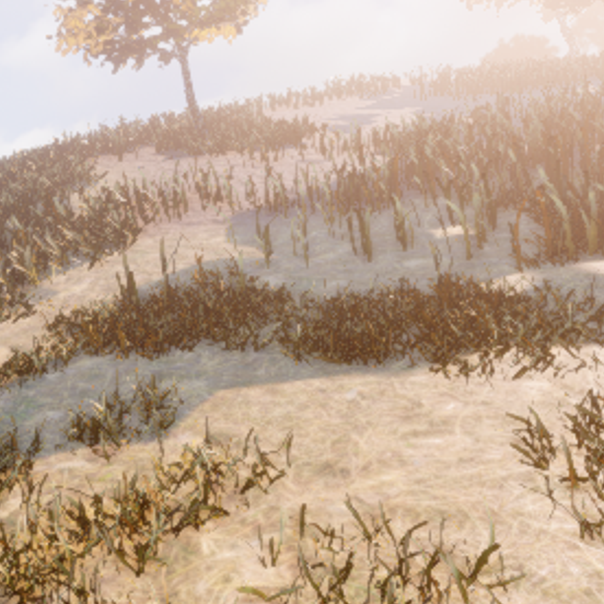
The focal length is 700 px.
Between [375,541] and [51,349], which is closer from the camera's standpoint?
[375,541]

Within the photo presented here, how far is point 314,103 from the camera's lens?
130 ft

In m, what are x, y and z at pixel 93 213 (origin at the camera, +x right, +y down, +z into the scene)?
(-5.45, -2.30, 17.41)

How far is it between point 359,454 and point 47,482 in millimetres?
2845

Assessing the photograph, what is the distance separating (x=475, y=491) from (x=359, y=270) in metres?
6.43

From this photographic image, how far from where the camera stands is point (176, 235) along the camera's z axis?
1627 cm

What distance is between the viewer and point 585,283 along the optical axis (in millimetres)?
9783

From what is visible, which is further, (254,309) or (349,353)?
(254,309)

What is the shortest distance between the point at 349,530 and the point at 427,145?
560 inches

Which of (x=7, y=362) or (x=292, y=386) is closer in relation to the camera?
(x=292, y=386)

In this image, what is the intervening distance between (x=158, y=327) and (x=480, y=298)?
4.25 m

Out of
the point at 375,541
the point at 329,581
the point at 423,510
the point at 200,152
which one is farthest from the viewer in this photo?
the point at 200,152

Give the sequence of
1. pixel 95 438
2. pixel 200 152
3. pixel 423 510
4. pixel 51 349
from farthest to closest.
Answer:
pixel 200 152 → pixel 51 349 → pixel 95 438 → pixel 423 510

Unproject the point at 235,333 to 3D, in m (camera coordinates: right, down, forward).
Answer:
(-0.98, 0.38, 9.79)

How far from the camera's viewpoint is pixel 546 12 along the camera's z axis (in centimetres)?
8056

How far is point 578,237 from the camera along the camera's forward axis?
11295 millimetres

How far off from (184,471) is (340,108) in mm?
34154

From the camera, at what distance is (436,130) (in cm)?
1994

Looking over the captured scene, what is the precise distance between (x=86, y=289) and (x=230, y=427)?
7057 mm

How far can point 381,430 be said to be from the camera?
268 inches

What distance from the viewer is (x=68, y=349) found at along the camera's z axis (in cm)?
983

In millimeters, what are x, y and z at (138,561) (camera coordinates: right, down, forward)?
(-1159, 1731, 5031)

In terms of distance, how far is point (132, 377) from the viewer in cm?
883
